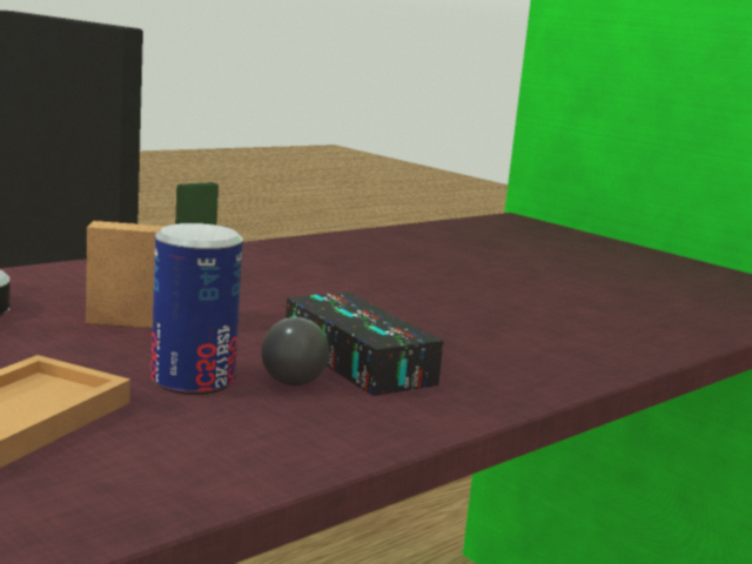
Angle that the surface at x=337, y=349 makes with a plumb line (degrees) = 0
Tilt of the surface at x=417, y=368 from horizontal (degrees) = 90
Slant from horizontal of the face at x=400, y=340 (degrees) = 2
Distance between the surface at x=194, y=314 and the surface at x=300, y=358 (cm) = 9
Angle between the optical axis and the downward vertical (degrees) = 75
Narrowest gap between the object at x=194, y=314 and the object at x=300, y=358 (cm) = 2
